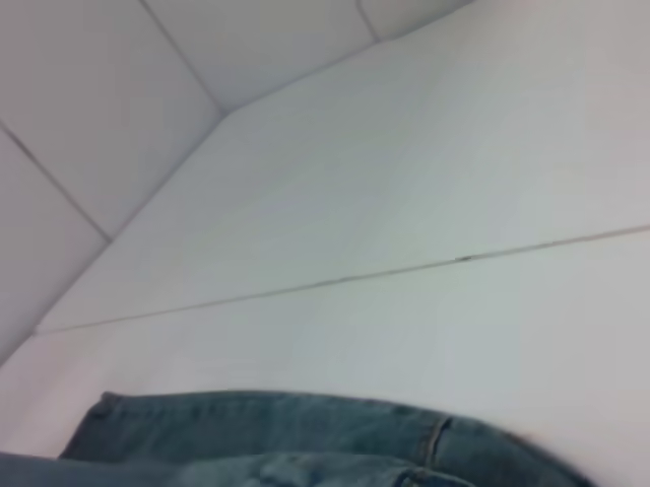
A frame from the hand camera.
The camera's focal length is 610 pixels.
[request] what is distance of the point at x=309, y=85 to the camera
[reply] Roughly 43.4 in from the viewpoint.
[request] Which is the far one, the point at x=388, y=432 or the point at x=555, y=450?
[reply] The point at x=388, y=432, it's more distant.
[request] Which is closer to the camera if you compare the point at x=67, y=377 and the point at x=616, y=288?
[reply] Looks like the point at x=616, y=288.
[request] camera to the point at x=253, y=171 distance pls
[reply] 35.8 in.
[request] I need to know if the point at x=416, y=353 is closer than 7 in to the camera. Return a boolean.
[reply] False
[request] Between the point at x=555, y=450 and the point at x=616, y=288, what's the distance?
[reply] Roughly 4.2 in in a straight line.
